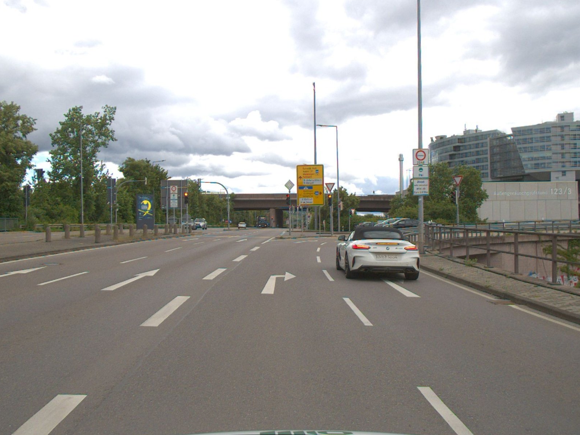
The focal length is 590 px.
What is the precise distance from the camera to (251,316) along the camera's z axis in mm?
9047

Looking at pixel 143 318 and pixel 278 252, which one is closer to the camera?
pixel 143 318

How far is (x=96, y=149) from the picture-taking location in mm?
67069

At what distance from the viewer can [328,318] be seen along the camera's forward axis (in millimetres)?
9009

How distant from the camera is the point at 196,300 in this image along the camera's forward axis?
34.8 ft

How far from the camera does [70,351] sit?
650 centimetres

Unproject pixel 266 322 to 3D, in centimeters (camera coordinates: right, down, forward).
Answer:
(-34, 148, 867)

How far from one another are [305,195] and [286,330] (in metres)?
40.7

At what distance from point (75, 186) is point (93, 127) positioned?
6885 millimetres

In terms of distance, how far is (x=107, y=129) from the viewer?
67.4 meters

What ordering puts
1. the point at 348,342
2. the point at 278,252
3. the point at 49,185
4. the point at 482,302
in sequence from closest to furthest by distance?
1. the point at 348,342
2. the point at 482,302
3. the point at 278,252
4. the point at 49,185

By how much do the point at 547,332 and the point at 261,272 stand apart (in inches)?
361

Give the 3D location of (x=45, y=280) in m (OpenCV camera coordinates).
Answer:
(-5.68, 1.39, 13.45)

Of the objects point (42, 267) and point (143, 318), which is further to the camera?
point (42, 267)

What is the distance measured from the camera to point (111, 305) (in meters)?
9.91

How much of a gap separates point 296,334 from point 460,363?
2261 mm

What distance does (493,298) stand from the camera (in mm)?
11774

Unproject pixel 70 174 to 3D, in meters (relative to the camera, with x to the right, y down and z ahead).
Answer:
(-24.00, -4.50, 63.36)

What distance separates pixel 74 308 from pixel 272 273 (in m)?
7.28

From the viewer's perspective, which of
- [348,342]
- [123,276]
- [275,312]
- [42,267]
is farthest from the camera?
[42,267]

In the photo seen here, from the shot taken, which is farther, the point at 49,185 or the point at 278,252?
the point at 49,185

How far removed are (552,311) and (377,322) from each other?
3355mm

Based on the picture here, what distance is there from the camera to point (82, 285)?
12561mm
